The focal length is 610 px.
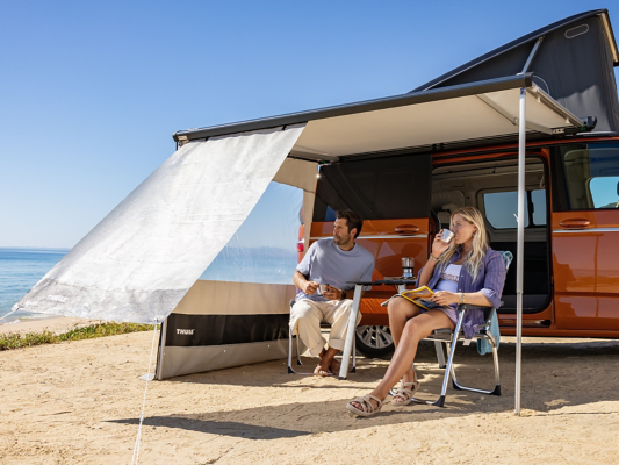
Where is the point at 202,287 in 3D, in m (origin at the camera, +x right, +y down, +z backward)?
(-0.82, 0.43, -4.79)

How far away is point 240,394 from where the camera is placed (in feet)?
13.6

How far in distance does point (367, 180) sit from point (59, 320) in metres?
10.4

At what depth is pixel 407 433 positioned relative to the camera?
9.78 feet

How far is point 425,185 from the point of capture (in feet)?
16.2

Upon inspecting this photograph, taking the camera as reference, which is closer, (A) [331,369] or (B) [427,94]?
(B) [427,94]

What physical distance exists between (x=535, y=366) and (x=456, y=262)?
1.37 meters

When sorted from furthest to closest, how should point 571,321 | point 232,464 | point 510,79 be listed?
1. point 571,321
2. point 510,79
3. point 232,464

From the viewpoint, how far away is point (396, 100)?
3677mm

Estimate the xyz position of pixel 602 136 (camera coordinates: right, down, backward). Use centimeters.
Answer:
(219, -72, -437)

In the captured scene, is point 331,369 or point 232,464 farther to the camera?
point 331,369

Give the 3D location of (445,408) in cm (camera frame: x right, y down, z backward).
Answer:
(80, 103, -349)

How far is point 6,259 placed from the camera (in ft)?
195

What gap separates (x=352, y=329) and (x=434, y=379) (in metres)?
0.72

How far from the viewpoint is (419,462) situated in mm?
2556

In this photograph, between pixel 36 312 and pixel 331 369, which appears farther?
pixel 331 369

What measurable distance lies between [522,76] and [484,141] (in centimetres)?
150

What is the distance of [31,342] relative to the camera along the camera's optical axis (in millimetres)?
7124

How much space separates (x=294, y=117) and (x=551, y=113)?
5.64ft

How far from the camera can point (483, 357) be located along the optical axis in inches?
213

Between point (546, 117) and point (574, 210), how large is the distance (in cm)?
73

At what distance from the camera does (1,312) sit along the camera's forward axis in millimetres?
16998

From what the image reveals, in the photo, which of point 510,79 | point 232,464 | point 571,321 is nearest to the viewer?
point 232,464
